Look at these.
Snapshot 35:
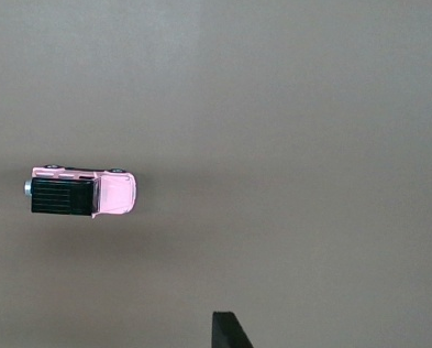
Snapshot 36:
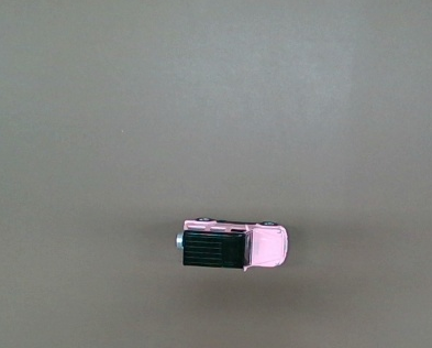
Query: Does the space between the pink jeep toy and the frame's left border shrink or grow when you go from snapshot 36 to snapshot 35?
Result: shrink
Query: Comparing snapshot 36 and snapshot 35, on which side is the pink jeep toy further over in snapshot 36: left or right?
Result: right
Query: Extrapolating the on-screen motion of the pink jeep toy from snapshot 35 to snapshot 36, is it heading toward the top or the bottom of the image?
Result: the bottom
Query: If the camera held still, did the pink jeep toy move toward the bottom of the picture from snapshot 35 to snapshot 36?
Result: yes
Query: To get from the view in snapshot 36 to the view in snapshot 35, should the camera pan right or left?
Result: right
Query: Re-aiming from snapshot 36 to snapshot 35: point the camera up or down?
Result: down
